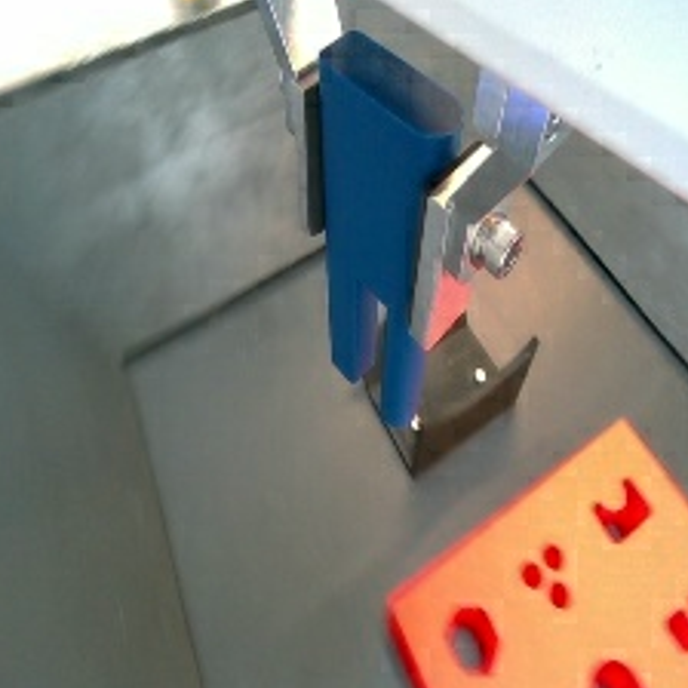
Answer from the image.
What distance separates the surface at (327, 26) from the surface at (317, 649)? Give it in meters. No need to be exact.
I get 0.34 meters.

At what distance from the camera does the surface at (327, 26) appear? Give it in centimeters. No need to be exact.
Its depth is about 13 centimeters.

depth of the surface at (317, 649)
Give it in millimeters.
The surface at (317, 649) sits about 369 millimeters away.

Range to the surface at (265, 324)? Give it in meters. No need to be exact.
0.51 meters or so.

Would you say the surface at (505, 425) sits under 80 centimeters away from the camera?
Yep.

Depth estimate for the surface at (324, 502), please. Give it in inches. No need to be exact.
Maybe 17 inches.

